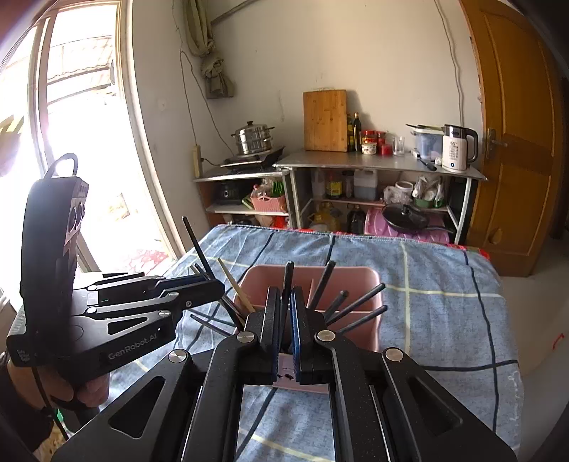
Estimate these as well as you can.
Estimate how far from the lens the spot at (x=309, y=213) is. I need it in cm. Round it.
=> Close to 152cm.
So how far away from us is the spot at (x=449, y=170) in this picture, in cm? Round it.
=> Maybe 82cm.
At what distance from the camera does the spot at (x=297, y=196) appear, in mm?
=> I'd estimate 1306mm.
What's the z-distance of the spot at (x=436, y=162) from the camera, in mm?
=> Approximately 920mm.
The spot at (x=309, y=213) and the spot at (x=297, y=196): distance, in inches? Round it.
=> Close to 10in.
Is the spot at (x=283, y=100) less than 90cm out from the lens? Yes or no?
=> No.
